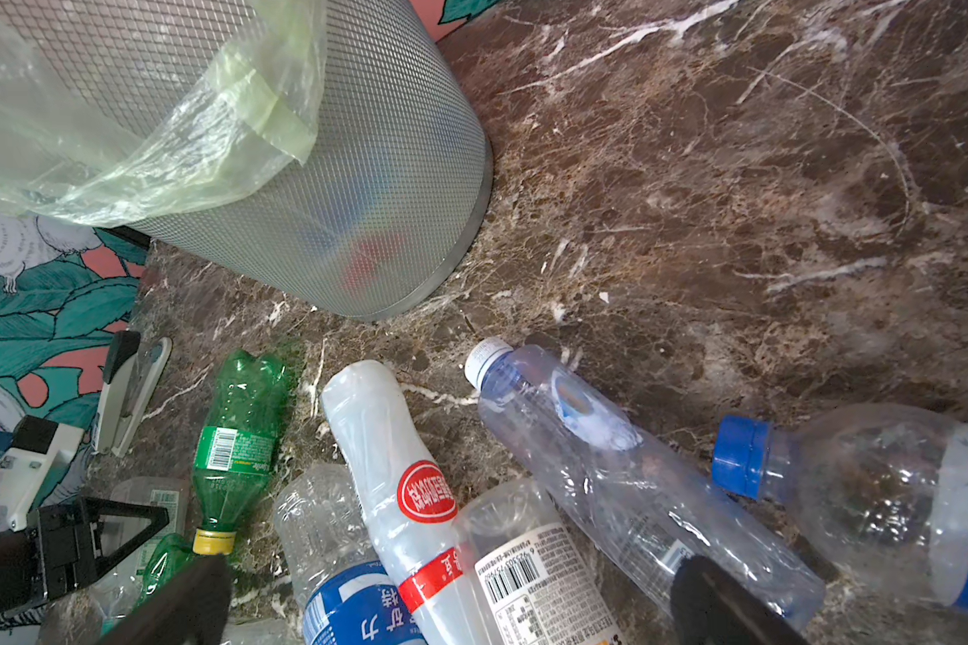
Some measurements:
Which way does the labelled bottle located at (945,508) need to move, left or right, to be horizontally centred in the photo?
Left

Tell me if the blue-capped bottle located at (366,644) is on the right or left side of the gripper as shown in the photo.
Left

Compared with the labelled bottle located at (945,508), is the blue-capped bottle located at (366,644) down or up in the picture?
Down

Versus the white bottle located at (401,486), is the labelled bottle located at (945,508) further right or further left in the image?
Right

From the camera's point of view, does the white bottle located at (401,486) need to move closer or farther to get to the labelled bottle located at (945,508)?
Closer

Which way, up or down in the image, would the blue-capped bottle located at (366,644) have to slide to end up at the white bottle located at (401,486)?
Up

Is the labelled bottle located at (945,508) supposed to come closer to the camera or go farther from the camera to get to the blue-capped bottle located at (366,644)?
Farther

